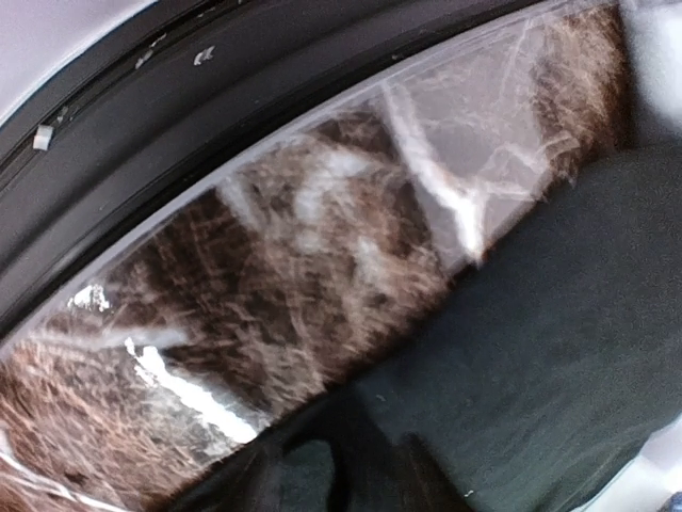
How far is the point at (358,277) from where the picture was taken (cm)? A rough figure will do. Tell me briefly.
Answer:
The point at (358,277) sits about 9 cm away.
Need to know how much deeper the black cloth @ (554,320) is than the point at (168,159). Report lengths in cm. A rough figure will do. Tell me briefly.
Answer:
It's 5 cm deeper.
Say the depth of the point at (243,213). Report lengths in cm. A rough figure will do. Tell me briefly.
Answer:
I'd say 8 cm.
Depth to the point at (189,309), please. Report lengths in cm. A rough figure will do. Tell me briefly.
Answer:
Roughly 8 cm from the viewpoint.
